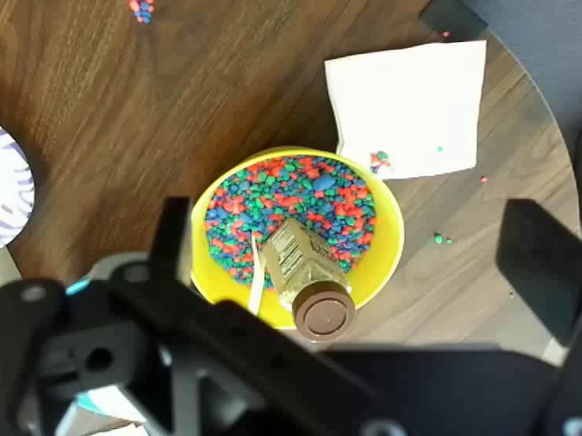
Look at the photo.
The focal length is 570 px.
> Before I do anything, I need to know how wide the bottle at pixel (307, 274) is.
4.9 centimeters
> Distance of the bottle at pixel (307, 274) from the lens?
41.3 centimeters
